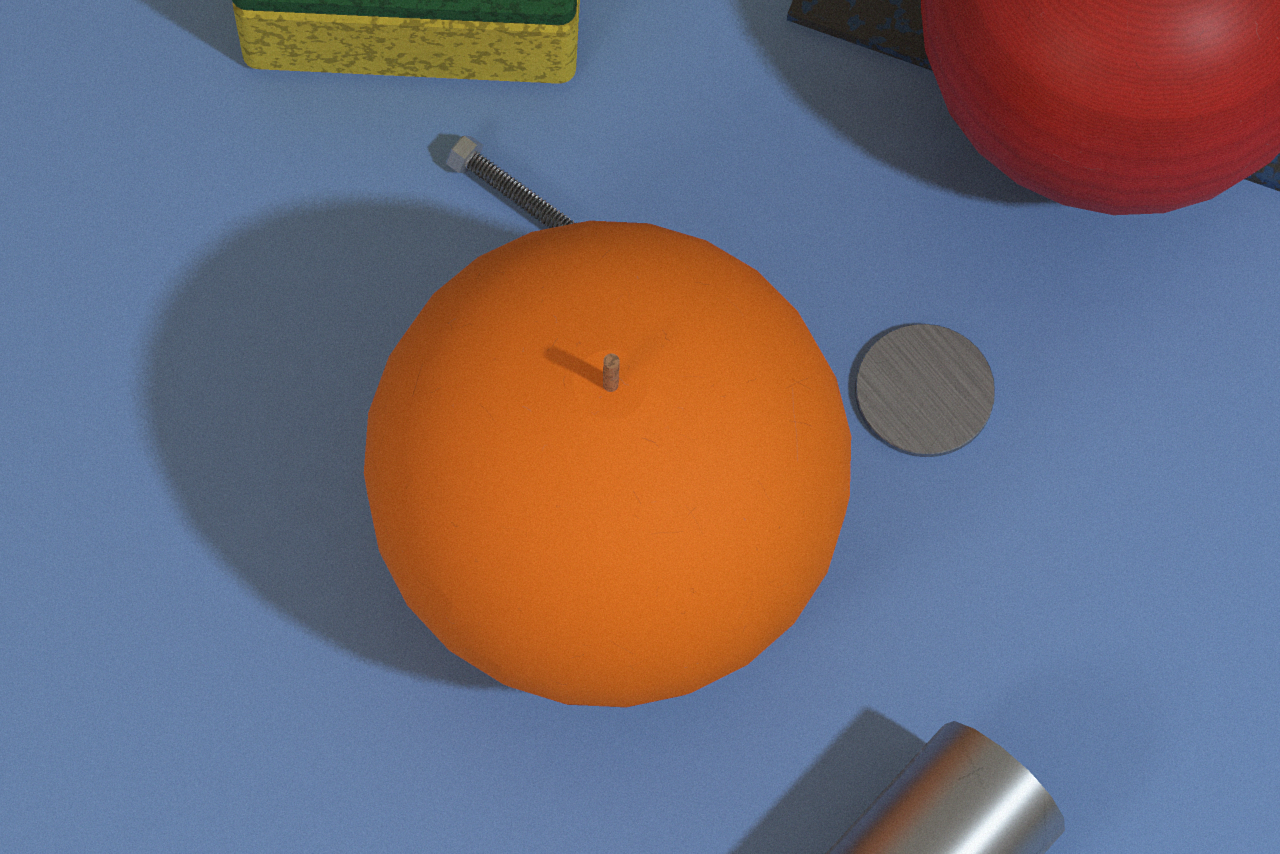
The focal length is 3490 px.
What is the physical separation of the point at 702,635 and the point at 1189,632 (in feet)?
0.340

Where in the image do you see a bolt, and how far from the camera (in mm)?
(503, 182), 636 mm

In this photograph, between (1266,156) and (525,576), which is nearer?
(525,576)

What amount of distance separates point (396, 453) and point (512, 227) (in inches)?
3.48

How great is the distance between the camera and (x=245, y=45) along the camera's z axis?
25.12 inches

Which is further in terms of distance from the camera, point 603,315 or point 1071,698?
point 1071,698

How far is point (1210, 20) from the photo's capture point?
582 mm

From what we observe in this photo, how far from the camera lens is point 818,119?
0.647 metres

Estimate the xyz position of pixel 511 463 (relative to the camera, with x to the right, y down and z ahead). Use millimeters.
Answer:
(-20, 6, 547)

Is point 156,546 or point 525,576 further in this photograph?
point 156,546

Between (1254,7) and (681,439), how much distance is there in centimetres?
12.6

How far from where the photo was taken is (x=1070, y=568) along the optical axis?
2.027ft

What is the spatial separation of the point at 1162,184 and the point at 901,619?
0.290 ft

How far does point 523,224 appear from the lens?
0.639 metres

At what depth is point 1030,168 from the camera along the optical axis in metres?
0.605

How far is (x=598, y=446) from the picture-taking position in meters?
0.545

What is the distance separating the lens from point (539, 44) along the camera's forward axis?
631 mm

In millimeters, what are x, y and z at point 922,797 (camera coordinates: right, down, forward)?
(47, 61, 578)
